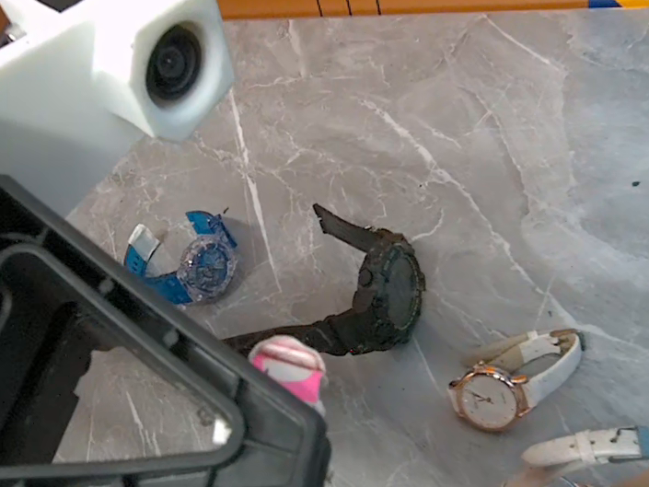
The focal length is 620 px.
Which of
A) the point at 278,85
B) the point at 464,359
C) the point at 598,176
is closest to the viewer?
the point at 464,359

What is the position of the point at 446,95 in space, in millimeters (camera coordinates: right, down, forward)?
(93, -106, 502)

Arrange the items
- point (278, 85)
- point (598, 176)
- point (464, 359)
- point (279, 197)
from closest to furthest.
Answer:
1. point (464, 359)
2. point (598, 176)
3. point (279, 197)
4. point (278, 85)

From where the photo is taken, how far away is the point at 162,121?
0.531ft

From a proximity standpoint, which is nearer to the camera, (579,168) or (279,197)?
(579,168)

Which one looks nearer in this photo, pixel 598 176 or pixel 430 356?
pixel 430 356

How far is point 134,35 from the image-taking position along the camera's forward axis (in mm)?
145

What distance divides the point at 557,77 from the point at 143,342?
439 mm

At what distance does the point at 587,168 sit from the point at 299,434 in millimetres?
353

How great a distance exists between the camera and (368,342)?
324 millimetres

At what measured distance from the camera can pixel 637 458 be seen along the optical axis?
0.222 m

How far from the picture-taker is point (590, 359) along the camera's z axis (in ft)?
1.022

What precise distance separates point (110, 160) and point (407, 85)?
39.7 cm

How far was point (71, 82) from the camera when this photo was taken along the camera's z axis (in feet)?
0.491

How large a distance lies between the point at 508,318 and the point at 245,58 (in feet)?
1.372

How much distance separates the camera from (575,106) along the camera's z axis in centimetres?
44.9

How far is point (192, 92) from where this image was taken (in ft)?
0.553

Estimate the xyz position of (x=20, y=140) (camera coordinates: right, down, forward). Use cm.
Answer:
(-7.3, -2.3, 14.7)

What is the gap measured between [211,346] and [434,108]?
0.418m

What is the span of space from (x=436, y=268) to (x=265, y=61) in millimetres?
338

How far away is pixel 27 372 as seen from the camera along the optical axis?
11.6 centimetres

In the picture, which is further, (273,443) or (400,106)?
(400,106)

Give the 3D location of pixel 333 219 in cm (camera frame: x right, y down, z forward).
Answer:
(0.4, -1.3, 39.6)
